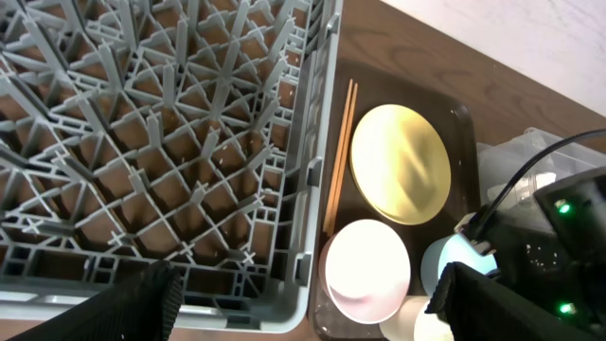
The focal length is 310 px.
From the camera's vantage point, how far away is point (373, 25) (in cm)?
53.8

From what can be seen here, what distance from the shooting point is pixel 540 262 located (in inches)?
10.88

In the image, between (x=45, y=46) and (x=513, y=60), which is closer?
(x=45, y=46)

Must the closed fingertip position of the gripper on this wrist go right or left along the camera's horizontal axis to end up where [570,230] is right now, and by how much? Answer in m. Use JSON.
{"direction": "right", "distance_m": 0.207}

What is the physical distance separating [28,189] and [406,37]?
588 mm

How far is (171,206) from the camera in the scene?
0.331 meters

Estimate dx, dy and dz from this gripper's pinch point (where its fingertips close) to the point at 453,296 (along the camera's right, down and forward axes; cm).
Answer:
(4.4, 0.3, -0.7)

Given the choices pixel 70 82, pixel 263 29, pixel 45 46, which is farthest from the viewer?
pixel 263 29

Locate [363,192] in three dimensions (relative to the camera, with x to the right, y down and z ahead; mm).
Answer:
(82, 30, 435)

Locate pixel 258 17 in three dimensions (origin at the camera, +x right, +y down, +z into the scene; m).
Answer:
(-0.065, -0.214, 0.427)

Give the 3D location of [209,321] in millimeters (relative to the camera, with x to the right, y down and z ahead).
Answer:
(-76, 120, 243)

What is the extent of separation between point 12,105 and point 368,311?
1.431 feet

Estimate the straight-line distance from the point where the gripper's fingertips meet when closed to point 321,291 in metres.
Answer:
0.314

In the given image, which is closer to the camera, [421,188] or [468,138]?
[421,188]

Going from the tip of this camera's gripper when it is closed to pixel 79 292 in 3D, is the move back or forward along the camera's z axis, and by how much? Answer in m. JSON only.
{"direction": "forward", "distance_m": 0.160}

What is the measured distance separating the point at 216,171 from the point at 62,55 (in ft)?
0.609

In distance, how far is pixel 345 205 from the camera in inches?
16.79

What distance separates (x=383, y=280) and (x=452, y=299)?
33.7 centimetres

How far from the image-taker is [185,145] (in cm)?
35.1

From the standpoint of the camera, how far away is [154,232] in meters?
0.316

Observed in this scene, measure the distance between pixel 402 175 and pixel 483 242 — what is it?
0.563 feet

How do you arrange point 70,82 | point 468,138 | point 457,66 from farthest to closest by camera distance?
point 457,66, point 468,138, point 70,82

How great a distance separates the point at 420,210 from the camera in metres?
0.465

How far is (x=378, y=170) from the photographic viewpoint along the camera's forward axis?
18.09 inches

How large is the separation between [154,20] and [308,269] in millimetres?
337

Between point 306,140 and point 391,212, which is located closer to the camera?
point 306,140

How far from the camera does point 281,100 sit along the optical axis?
414mm
